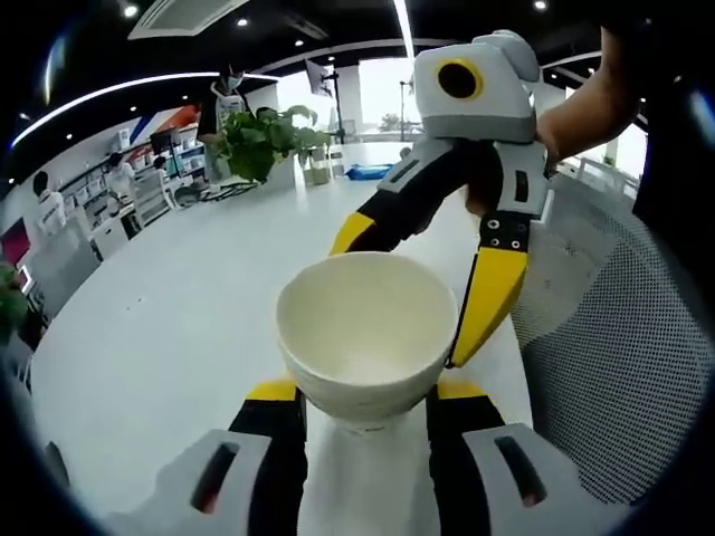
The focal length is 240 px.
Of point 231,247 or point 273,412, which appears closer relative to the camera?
point 273,412

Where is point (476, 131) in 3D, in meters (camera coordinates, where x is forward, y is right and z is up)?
(0.118, 0.071, 0.085)

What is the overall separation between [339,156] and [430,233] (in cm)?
53.3

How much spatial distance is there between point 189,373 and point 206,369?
0.99 inches

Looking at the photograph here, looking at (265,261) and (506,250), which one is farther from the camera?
(265,261)

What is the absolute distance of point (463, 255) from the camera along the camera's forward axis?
0.347 meters

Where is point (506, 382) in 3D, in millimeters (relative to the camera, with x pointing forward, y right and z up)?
(171, 134, -108)

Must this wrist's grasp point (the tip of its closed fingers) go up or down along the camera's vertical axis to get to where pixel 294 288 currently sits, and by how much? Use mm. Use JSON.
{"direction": "up", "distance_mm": 42}

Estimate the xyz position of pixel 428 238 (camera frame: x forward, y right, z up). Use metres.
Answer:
(0.395, 0.113, 0.049)

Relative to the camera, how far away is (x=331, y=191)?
0.661 metres

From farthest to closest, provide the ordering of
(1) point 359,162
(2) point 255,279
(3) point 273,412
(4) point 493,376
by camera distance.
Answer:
(1) point 359,162 → (2) point 255,279 → (4) point 493,376 → (3) point 273,412

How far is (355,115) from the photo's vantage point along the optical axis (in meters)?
4.659

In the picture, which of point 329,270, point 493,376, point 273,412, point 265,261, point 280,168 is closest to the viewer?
point 273,412

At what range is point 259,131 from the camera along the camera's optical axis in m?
0.559

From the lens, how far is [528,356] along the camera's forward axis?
0.757ft

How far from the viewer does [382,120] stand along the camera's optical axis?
3716 mm

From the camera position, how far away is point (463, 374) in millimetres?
188

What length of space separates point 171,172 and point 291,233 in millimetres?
3961

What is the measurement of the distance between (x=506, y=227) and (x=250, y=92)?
7.167m

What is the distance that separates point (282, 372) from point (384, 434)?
11.4cm

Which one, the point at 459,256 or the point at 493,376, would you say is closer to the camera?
the point at 493,376

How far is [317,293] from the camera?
0.322ft

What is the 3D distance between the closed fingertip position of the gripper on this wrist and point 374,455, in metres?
0.094

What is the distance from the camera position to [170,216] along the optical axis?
0.742 metres

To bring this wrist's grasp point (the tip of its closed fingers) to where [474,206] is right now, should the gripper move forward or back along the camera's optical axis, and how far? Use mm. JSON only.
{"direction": "forward", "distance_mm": 42}

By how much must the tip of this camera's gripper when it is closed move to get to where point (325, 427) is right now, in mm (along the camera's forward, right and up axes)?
(34, -28, -80)

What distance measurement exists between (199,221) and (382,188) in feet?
2.297
